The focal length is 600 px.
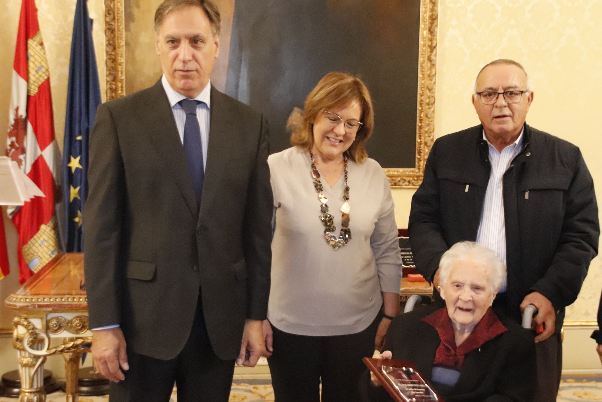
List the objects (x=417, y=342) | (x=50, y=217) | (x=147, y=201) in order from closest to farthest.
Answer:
(x=147, y=201)
(x=417, y=342)
(x=50, y=217)

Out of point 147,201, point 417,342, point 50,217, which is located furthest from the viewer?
point 50,217

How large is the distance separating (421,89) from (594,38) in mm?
1332

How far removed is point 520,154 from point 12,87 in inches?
122

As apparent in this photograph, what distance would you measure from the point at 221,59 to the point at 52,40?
111cm

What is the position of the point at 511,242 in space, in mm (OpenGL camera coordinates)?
(835, -164, -2350)

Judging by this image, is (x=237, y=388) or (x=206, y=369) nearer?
(x=206, y=369)

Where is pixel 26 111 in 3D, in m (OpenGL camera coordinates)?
(-1.74, 0.57, -3.83)

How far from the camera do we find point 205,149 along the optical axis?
6.33 feet

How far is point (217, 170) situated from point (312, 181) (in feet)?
2.28

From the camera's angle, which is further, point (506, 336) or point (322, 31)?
point (322, 31)

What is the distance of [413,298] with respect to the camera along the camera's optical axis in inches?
93.2

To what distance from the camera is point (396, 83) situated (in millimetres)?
4235

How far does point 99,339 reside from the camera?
5.94 feet

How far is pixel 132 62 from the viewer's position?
404 centimetres

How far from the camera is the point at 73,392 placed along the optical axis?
309 cm

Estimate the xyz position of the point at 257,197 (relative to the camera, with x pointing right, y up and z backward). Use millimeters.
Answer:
(-146, 13, -1994)

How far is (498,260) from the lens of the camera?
216 centimetres

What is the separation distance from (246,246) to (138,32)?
8.35ft

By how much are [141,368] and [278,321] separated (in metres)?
0.68

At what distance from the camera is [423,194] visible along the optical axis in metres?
2.63

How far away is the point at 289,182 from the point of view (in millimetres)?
2475

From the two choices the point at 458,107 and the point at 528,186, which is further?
the point at 458,107
